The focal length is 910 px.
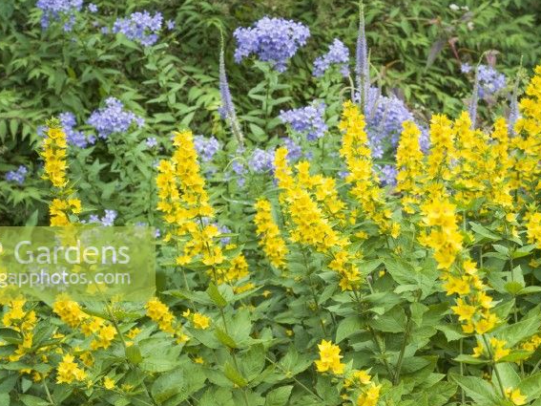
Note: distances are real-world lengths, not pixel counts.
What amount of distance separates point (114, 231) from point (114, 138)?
0.73m

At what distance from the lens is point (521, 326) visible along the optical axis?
2.11 metres

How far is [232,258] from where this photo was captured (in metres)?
2.52

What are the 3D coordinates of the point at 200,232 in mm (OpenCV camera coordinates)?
(-184, 78, 2427)

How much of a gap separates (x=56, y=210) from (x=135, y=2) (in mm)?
2799

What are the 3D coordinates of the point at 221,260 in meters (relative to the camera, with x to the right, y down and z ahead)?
(-0.13, 0.15, 2.47)

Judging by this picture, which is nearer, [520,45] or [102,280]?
[102,280]

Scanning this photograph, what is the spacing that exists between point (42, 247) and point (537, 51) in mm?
3881

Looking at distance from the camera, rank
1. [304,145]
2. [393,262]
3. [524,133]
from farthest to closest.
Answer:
[304,145]
[524,133]
[393,262]

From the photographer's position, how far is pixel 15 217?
4.25 meters

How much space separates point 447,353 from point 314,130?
1401mm

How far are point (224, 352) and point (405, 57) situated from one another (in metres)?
3.30

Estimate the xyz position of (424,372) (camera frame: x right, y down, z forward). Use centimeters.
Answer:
(40, 44, 237)

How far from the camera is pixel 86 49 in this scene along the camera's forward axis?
4.58 m

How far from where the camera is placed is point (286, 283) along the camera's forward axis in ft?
8.62

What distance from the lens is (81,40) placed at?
180 inches

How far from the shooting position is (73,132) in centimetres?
400

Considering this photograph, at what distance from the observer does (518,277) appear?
2459 millimetres

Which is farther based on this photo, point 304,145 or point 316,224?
point 304,145

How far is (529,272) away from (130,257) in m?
1.29

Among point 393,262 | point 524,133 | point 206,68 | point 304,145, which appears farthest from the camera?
point 206,68

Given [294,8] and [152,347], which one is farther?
[294,8]

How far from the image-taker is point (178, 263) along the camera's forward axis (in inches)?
97.3
